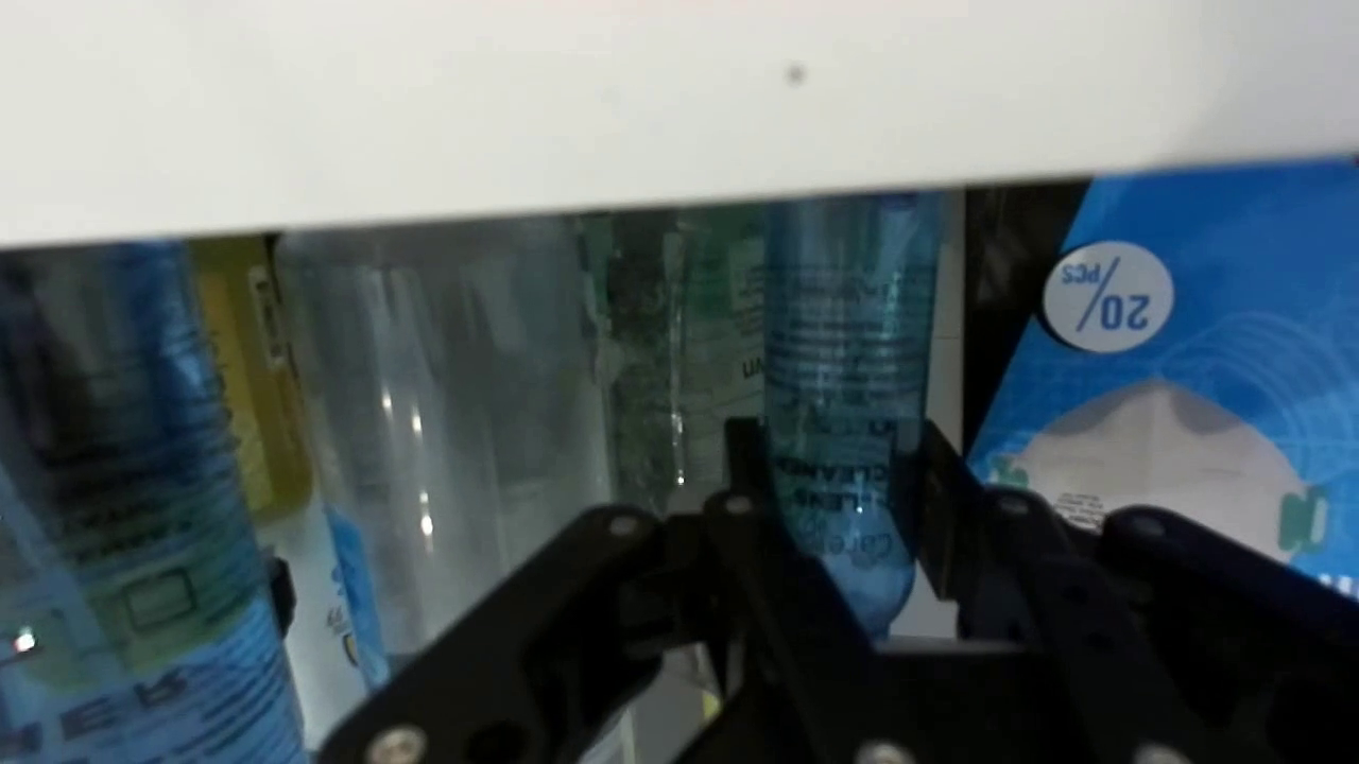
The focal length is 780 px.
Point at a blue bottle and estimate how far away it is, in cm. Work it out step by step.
Pixel: (852, 263)
Edge pixels: (765, 408), (923, 416)
Size in the image = √((923 − 765)² + (416 − 408)²) = 158 px
Physical size ≈ 2.9 cm
Depth = focal length × physical size ÷ size in the image = 780 × 2.9 ÷ 158 = 14.3 cm
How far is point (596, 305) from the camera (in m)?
0.175
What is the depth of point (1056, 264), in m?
0.150
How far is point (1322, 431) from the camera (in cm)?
14.1
